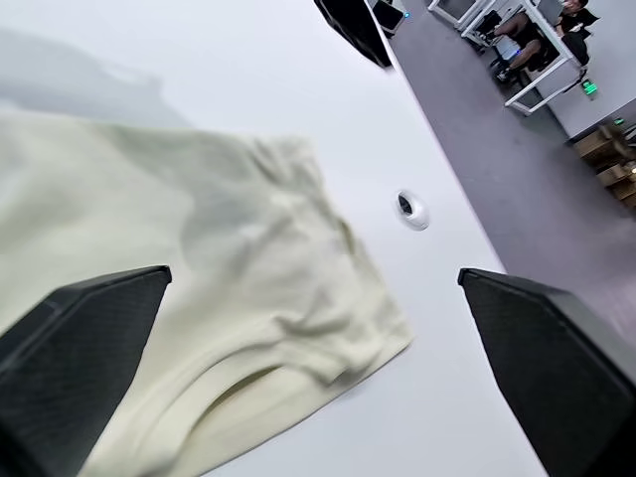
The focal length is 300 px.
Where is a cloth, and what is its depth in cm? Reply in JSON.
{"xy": [279, 315], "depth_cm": 22.3}
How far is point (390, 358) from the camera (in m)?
0.26
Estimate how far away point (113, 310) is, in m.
0.07
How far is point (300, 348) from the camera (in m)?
0.22
